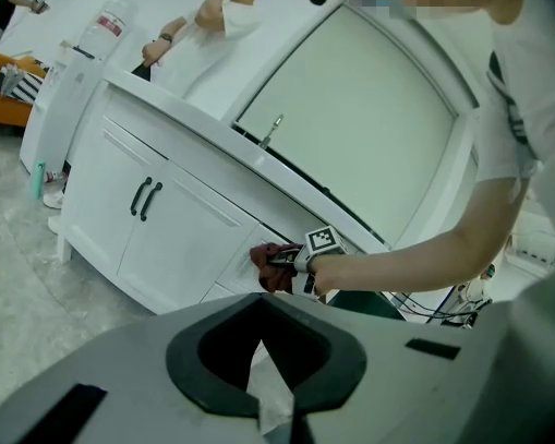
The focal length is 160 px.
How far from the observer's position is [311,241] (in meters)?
0.372

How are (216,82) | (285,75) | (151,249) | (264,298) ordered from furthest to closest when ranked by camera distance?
(285,75), (216,82), (151,249), (264,298)

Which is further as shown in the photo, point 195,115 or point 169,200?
point 169,200

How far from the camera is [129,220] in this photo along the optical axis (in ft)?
1.188

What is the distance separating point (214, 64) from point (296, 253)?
102.6 centimetres

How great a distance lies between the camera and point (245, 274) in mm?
452

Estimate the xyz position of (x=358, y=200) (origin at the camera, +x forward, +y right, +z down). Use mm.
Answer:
(1124, 574, -151)

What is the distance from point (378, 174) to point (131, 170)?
1.390 meters

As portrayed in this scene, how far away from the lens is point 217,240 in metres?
0.414

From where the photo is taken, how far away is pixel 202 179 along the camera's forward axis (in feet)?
1.209

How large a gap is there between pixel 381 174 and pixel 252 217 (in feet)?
3.714

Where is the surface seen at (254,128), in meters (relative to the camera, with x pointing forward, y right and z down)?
(0.922, -0.131, -0.581)

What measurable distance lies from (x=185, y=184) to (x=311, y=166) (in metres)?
0.837

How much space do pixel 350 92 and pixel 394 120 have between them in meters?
0.413

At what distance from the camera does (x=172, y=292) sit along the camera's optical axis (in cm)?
43.4

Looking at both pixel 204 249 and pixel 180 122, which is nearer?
pixel 180 122

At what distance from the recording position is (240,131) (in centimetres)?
93.4

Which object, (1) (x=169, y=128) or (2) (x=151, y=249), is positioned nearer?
(1) (x=169, y=128)

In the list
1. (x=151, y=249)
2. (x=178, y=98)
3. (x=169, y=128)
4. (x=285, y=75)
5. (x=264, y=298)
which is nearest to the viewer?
(x=264, y=298)

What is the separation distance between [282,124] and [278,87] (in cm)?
26.1

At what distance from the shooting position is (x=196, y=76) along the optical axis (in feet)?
1.932

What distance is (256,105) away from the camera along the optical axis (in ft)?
2.924

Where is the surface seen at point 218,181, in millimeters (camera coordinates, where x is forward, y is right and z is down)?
(376, -142, -99)
